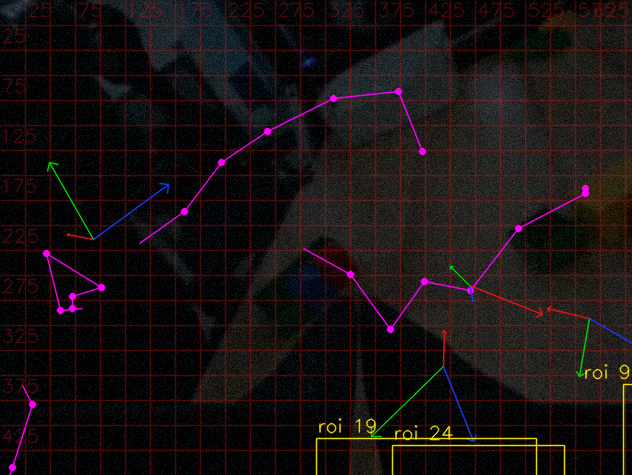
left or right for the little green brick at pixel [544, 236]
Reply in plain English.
My answer: right.

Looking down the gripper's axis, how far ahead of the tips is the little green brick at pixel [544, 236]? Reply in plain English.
161 mm or so.

